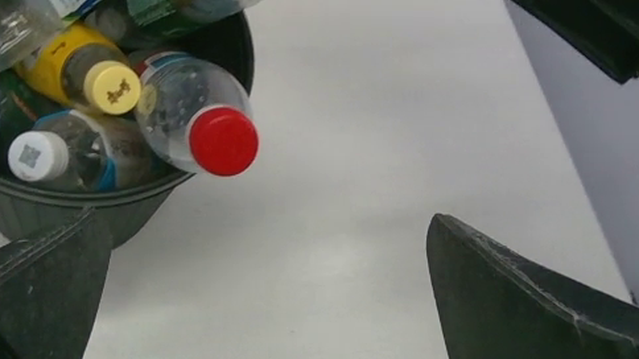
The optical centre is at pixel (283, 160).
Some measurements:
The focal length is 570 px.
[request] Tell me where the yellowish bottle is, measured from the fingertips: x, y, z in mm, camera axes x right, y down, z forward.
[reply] (-120, -69, 201)
